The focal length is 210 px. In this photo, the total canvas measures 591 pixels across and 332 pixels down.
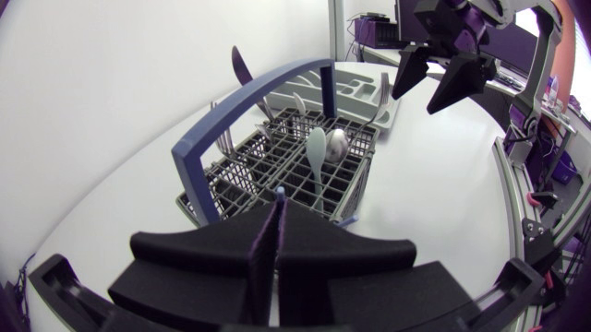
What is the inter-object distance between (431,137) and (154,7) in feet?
2.678

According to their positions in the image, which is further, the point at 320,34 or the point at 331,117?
the point at 320,34

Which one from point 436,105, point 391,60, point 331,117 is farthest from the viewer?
point 391,60

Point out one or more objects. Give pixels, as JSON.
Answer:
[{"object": "thin blue stick", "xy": [279, 193]}]

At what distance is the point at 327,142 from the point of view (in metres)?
0.215

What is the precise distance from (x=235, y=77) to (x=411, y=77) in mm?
671

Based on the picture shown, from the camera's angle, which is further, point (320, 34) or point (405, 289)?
point (320, 34)

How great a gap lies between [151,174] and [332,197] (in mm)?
418

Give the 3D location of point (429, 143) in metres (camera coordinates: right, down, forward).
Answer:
(0.330, -0.016, 0.403)

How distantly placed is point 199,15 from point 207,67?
191mm

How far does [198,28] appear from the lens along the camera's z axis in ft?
1.819

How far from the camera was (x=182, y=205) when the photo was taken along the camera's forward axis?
0.611ft

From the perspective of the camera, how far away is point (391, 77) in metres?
0.755

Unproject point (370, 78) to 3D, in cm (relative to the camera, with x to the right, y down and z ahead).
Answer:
(27.6, -23.6, 62.3)

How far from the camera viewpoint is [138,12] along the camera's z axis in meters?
0.365

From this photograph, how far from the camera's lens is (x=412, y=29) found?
3.188 ft

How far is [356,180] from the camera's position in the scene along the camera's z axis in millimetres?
191

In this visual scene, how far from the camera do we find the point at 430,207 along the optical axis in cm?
27.6
